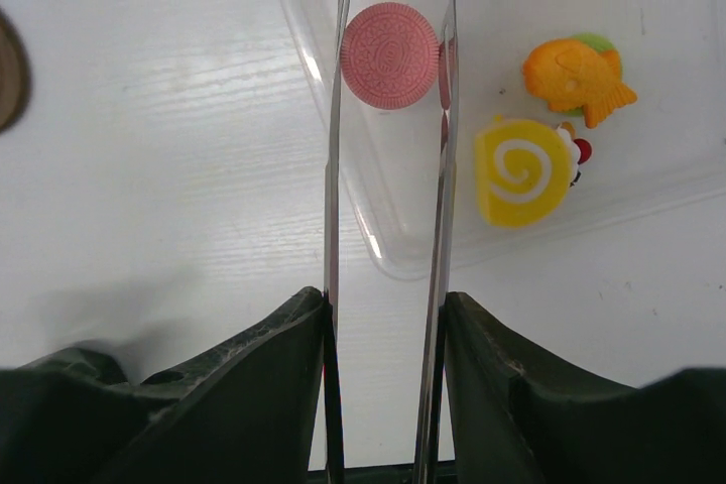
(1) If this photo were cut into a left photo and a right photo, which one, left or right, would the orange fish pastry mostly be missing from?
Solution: left
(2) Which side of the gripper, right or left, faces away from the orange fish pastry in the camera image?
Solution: left
